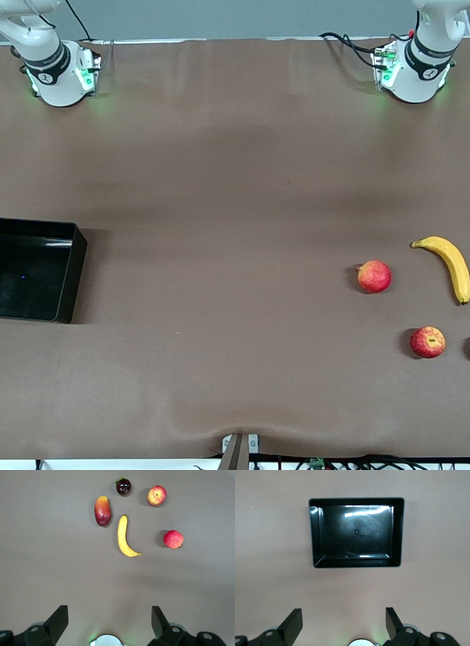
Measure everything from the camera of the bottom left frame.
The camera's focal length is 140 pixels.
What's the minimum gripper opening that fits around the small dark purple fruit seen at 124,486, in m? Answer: 0.059 m.
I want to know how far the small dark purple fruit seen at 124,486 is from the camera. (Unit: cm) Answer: 56.0 cm.
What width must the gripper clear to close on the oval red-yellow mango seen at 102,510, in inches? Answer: 2.8 in.
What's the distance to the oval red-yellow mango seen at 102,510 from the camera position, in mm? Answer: 576 mm.
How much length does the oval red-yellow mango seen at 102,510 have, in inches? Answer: 4.7 in.
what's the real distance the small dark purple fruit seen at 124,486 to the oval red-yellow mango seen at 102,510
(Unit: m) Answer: 0.126 m.
